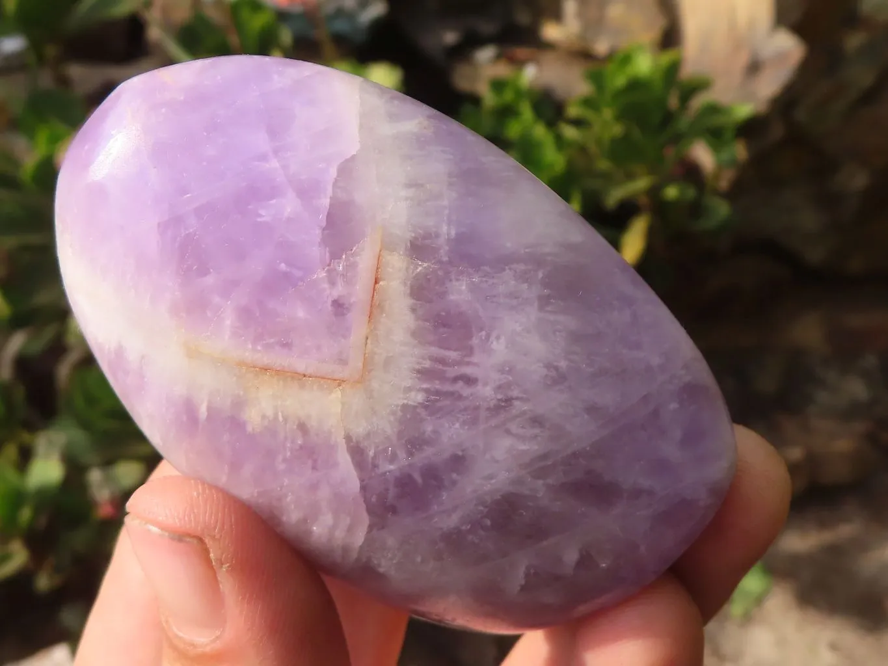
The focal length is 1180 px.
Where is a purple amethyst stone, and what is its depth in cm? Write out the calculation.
Position in the image: (386, 344)
Edges: (82, 131), (685, 546)
Span in pixels = √((685 − 82)² + (546 − 131)²) = 732 px
True span ≈ 7.3 cm
Depth = focal length × true span ÷ span in pixels = 1180 × 7.3 ÷ 732 = 11.8 cm
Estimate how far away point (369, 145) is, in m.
0.118
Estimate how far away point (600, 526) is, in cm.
11.9
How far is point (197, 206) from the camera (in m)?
0.117
